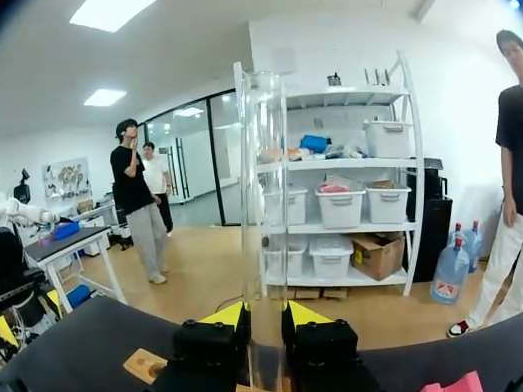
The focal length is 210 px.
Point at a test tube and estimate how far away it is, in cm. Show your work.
Location: (261, 109)
Opposite edges: (242, 244), (286, 244)
Span in pixels = 286 − 242 = 44 px
Actual span ≈ 2.0 cm
Distance from the camera = focal length × actual span ÷ span in pixels = 210 × 2.0 ÷ 44 = 9.5 cm
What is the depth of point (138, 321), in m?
0.328
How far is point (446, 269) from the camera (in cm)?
109.0
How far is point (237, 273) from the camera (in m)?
2.063
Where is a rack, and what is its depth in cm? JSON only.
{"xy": [337, 96], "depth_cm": 120.4}
